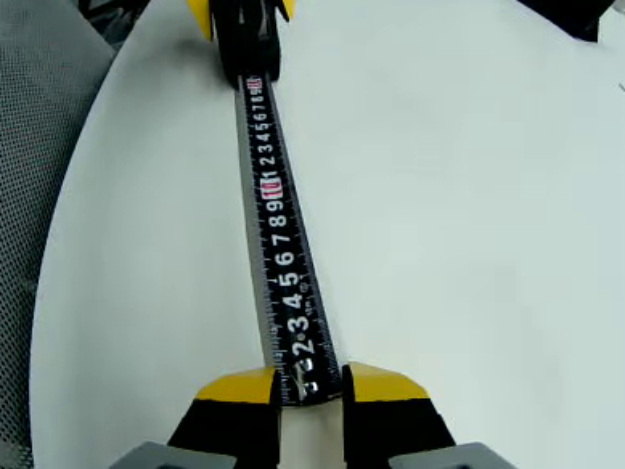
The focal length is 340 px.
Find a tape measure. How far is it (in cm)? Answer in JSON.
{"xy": [298, 339], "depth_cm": 12.6}
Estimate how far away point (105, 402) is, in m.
0.117
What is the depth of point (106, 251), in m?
0.165
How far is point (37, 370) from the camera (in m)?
0.122
